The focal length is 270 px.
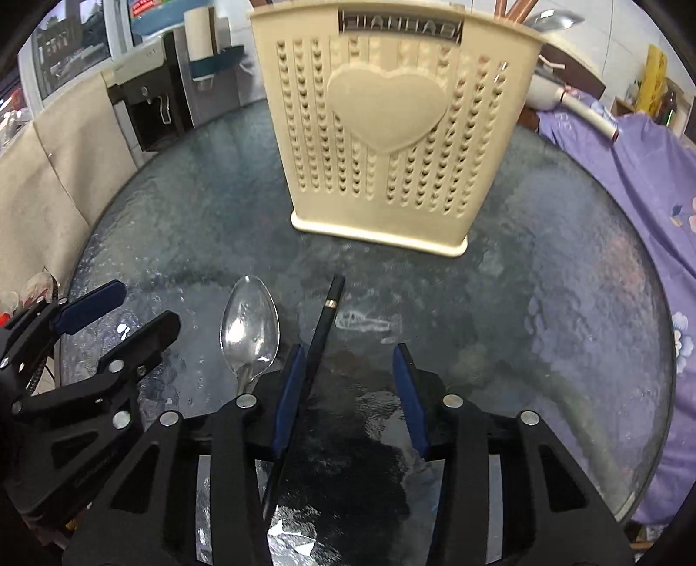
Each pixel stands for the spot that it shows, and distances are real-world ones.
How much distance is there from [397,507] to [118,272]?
282mm

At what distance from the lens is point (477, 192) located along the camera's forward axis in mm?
139

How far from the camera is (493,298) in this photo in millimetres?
165

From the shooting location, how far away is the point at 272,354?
0.14m

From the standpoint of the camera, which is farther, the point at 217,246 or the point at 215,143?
the point at 215,143

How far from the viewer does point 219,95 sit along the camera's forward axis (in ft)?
2.16

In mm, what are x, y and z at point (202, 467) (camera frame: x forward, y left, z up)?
(104, 79, -101)

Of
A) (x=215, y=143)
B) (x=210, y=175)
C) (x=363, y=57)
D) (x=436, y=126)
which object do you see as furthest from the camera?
(x=215, y=143)

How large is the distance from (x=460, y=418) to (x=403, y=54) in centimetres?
14.1

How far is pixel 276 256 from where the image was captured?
18.7 cm

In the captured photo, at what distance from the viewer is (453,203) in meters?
0.15

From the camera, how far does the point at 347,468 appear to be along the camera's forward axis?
0.11 m

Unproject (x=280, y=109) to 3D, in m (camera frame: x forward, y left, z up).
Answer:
(0.122, 0.037, 0.095)

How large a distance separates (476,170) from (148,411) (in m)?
0.24

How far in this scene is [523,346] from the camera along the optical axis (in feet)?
0.47

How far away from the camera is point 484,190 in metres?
0.14

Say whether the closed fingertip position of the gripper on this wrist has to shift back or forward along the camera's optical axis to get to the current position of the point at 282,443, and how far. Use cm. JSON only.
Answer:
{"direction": "back", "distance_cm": 6.1}

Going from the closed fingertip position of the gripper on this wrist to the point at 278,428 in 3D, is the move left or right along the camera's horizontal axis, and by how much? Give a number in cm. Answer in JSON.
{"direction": "left", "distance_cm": 2.2}

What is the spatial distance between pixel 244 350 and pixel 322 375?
0.04 metres

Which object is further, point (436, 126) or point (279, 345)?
point (279, 345)

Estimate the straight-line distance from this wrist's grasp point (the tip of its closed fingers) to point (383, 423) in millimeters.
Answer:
40

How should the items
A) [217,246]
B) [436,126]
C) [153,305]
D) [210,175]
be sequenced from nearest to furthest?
[436,126], [153,305], [217,246], [210,175]

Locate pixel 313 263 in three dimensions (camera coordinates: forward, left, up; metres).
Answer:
(0.183, 0.024, 0.012)

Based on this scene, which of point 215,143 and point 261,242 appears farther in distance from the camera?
point 215,143

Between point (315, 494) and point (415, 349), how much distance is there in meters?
0.10

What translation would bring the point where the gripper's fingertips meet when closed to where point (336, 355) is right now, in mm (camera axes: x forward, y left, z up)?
(16, 8, -5)

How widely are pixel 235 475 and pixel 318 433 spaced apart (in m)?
0.08
